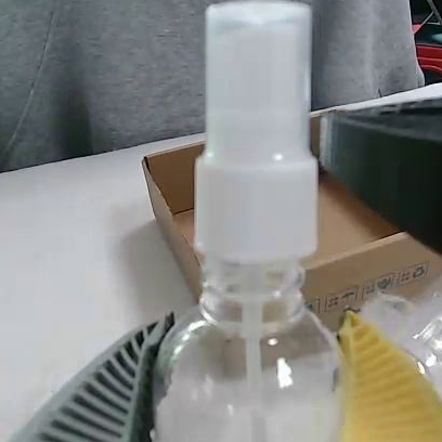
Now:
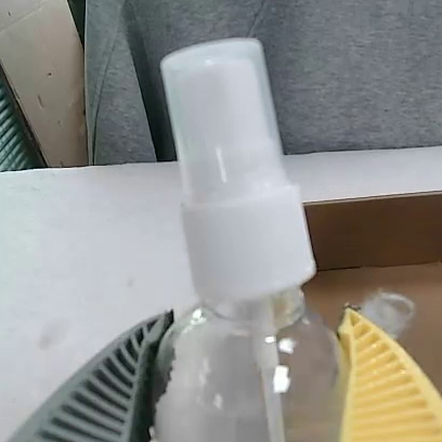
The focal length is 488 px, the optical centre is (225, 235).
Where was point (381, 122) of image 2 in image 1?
[197, 107]
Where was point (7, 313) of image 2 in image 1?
out of view
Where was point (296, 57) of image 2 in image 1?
[101, 53]
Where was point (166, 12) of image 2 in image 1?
out of view
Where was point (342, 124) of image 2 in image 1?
[161, 112]
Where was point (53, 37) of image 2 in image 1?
out of view
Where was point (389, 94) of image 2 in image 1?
[198, 79]
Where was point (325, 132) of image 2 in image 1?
[147, 123]
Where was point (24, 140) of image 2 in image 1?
out of view
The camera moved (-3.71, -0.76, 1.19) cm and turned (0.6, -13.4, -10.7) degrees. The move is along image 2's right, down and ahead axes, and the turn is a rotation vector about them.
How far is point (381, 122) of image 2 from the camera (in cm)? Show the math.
Same point in image 1: (197, 107)
Lens distortion: small
With the camera's turn undone = (197, 107) rotated by (-0.6, 13.4, 10.7) degrees = (336, 118)
Parallax in x = 336 - 381 = -45 px
Pixels from centre = 336 - 225 = 111 px
Depth = (focal length * move right - pixels from centre * move ahead) / parallax = (488 * (-3.71) - 111 * 1.19) / (-45) = (-1810.48 - 132.09) / (-45) = -1942.57 / (-45) = 43.2 cm
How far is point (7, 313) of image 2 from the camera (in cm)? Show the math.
Same point in image 1: out of view, so can't triangulate
Depth: about 30.6 cm
